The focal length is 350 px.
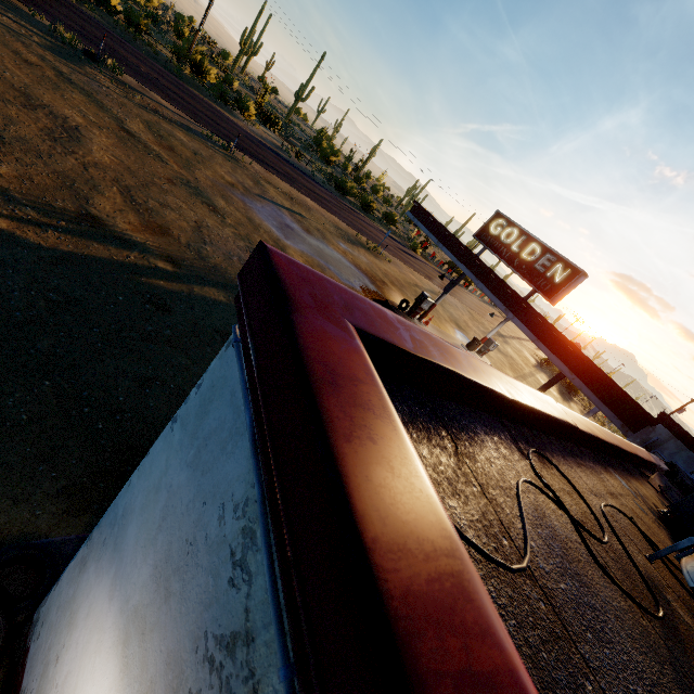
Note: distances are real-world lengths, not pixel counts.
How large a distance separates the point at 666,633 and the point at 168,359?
6.99 m

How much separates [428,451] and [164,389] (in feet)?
19.2

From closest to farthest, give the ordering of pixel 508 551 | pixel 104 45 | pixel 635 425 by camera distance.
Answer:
pixel 508 551
pixel 635 425
pixel 104 45

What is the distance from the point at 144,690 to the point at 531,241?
16.9 m

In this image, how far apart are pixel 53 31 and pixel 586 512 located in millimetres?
23255

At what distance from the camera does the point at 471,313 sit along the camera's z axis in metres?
35.9

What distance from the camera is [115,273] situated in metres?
7.32

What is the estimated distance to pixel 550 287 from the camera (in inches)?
532

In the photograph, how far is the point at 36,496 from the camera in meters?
3.89

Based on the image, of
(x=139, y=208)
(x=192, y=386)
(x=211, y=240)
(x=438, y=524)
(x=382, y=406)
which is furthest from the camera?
(x=211, y=240)

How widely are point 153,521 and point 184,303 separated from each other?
7396 mm

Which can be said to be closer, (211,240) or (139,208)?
(139,208)

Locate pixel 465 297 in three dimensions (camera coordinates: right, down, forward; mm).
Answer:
(14415, -5990, 42125)

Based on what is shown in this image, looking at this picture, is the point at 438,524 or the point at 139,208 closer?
the point at 438,524

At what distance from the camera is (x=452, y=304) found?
32.7m

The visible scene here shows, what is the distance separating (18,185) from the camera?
24.0 ft

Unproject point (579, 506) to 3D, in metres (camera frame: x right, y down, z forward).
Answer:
(1.38, 0.95, 2.06)

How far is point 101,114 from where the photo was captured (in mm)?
12383

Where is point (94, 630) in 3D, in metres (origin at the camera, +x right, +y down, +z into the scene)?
(-1.19, 1.34, 1.64)

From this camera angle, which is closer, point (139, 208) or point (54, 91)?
point (139, 208)

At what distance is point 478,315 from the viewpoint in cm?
3919

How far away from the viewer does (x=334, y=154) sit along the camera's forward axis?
5966cm

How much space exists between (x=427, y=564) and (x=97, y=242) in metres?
9.34
